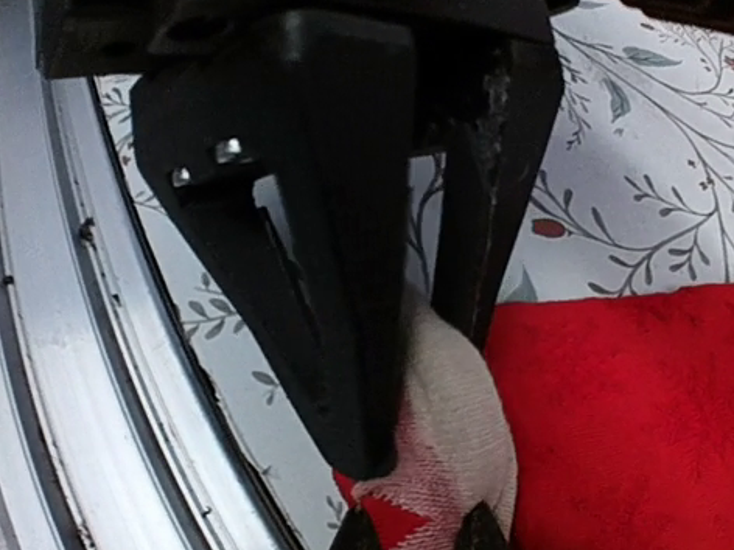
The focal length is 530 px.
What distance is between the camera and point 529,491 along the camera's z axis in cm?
10.0

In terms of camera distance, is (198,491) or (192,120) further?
(198,491)

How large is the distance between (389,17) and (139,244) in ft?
0.34

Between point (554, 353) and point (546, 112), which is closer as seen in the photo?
point (546, 112)

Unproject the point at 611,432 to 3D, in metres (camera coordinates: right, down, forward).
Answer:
(0.054, 0.036, 0.105)

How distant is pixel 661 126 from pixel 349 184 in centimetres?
16.2

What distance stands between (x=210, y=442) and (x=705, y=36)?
0.923 feet

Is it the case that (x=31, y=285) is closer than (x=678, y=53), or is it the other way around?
(x=31, y=285)

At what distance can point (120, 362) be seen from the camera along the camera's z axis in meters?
0.12

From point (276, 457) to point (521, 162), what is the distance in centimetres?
8.1

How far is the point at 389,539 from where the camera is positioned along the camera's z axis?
79 mm

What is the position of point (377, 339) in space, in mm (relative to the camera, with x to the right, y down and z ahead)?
(1, 10, 80)

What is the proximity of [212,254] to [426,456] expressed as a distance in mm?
53

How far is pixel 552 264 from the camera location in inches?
5.54

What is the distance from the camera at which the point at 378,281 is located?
75mm

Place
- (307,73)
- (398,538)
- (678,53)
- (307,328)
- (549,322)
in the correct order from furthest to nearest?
(678,53)
(549,322)
(307,328)
(398,538)
(307,73)

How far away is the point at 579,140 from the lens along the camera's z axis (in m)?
0.17

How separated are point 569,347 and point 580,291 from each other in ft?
0.08

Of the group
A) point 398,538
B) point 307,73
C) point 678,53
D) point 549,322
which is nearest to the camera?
point 307,73

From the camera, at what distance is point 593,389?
111 mm

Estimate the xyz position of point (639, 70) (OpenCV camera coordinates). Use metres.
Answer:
(0.114, -0.086, 0.190)

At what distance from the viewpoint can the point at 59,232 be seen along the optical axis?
0.462 ft

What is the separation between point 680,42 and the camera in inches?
8.14
